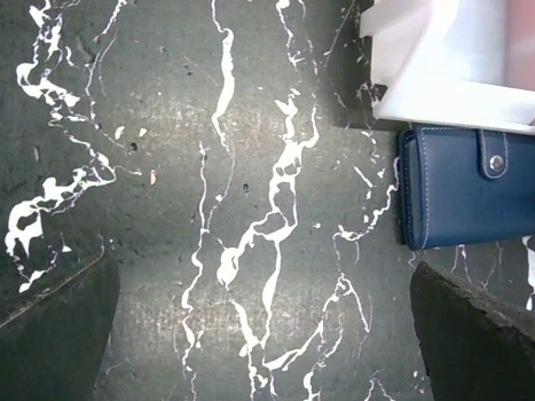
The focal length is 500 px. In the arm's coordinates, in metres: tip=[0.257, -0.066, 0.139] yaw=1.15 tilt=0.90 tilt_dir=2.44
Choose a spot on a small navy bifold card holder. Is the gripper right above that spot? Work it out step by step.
Small navy bifold card holder: pixel (478, 181)
Where the gripper would land: (187, 234)
Offset right in the image: about 0.173 m
Offset up in the image: about 0.029 m
Image right, in the arm's axes = (cos(yaw), sin(yaw)) = (cos(1.15), sin(1.15)) = (0.408, 0.913)
Image up, in the arm's axes = (-sin(yaw), cos(yaw)) = (-0.913, 0.408)
Move = offset right * image right + offset up * image up = 0.173 * (0.408, 0.913) + 0.029 * (-0.913, 0.408) = (0.044, 0.170) m
New position = tip + move = (0.257, -0.066) + (0.044, 0.170) = (0.301, 0.104) m
Distance to move = sqrt(0.044^2 + 0.170^2) = 0.176 m
Lined up (within 0.02 m)? 0.176 >= 0.02, so no
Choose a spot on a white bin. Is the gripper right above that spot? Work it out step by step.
White bin: pixel (501, 38)
Where the gripper would land: (187, 234)
Offset right in the image: about 0.206 m
Offset up in the image: about 0.125 m
Image right, in the arm's axes = (cos(yaw), sin(yaw)) = (cos(1.15), sin(1.15)) = (0.408, 0.913)
Image up, in the arm's axes = (-sin(yaw), cos(yaw)) = (-0.913, 0.408)
Move = offset right * image right + offset up * image up = 0.206 * (0.408, 0.913) + 0.125 * (-0.913, 0.408) = (-0.030, 0.239) m
New position = tip + move = (0.257, -0.066) + (-0.030, 0.239) = (0.227, 0.173) m
Distance to move = sqrt((-0.030)^2 + 0.239^2) = 0.241 m
Lined up (within 0.02 m)? 0.241 >= 0.02, so no
